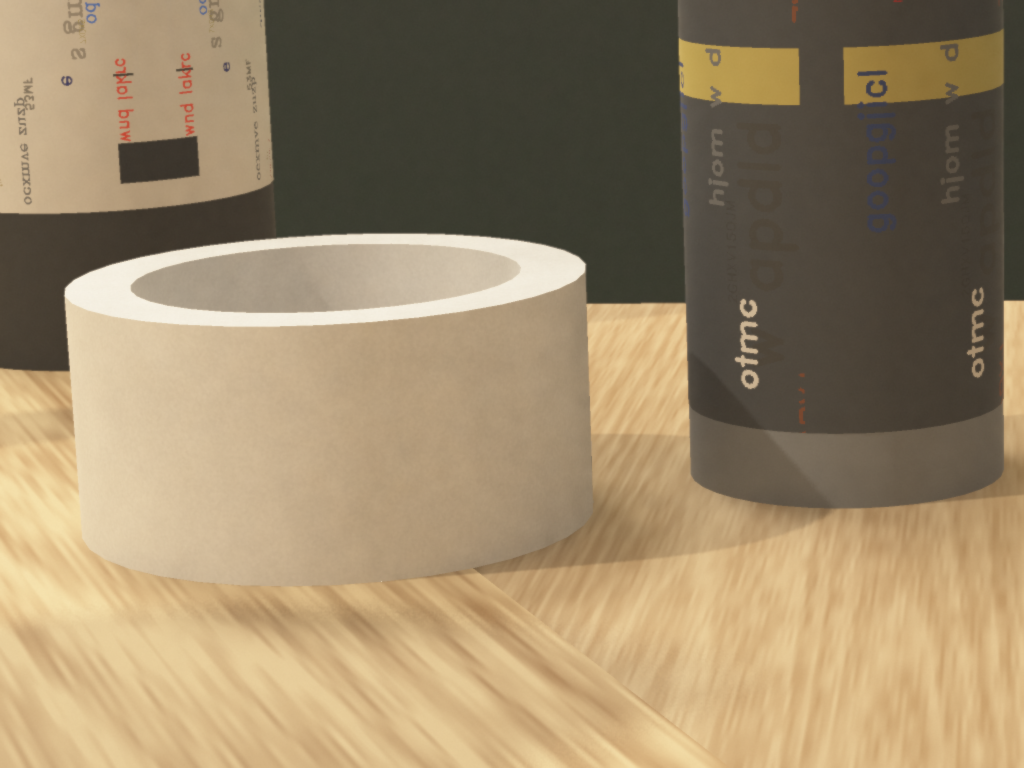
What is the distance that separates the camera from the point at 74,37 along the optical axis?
0.700 metres

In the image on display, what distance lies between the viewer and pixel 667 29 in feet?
3.410

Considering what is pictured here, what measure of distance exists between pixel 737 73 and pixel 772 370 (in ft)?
0.190

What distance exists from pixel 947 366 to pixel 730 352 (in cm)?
4.2

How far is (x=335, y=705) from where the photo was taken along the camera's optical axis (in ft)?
1.484

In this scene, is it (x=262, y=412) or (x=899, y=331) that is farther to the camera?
(x=899, y=331)

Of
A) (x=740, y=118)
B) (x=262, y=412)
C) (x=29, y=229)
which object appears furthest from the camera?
(x=29, y=229)

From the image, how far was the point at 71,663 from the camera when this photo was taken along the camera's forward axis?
0.479 metres

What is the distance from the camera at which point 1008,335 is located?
2.357 ft

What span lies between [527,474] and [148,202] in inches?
8.31

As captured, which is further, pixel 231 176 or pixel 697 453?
pixel 231 176

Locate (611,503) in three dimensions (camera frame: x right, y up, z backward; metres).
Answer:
(0.020, -0.024, -0.570)

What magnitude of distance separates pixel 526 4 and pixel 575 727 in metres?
0.638

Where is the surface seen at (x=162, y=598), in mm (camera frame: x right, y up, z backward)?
(-63, -39, -515)

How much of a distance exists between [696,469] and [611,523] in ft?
0.114

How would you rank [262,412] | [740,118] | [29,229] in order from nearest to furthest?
[262,412], [740,118], [29,229]

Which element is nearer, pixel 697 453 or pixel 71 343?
pixel 71 343

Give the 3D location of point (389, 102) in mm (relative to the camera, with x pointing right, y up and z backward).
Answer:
(-45, 104, -1062)

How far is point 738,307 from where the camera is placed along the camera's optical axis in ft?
1.840

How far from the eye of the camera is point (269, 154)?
74.7 centimetres

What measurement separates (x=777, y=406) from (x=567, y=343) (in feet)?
0.153

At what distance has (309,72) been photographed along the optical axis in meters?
1.065

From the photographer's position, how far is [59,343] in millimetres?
717
